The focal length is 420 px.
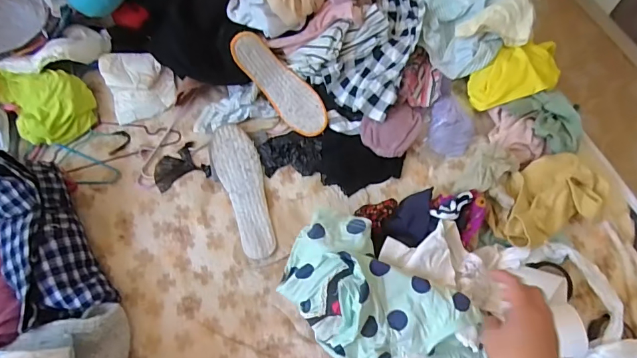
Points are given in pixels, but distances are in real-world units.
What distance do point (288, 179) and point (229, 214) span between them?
0.120 m

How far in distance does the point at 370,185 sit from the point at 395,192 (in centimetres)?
4.5

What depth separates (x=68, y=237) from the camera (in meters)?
0.650

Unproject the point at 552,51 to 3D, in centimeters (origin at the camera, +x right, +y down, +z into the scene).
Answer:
(43.0, -23.4, 78.2)

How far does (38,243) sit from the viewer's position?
61.8 cm

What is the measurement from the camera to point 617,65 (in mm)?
1399

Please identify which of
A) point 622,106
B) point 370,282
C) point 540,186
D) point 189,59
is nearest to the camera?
point 370,282

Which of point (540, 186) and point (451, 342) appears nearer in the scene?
point (451, 342)

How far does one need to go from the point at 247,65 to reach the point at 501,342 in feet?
1.902

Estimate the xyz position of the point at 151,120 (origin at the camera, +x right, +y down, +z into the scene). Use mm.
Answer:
(-316, -112, 807)

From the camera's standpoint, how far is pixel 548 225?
65.2 cm

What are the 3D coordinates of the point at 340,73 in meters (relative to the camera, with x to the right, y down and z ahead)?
(0.040, -0.195, 0.786)

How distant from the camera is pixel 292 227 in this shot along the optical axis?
2.378 ft

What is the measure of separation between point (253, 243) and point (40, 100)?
0.468 meters

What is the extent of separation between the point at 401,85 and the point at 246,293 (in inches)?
17.70

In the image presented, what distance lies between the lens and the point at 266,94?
78.4 centimetres

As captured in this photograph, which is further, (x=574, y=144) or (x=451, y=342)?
(x=574, y=144)

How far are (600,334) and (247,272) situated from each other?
1.783 feet

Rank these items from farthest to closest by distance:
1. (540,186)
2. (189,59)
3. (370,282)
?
1. (189,59)
2. (540,186)
3. (370,282)

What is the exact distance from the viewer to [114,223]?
732mm

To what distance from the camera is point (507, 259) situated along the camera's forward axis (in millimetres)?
651

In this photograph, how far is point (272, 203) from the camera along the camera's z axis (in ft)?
2.448

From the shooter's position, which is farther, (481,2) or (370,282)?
(481,2)
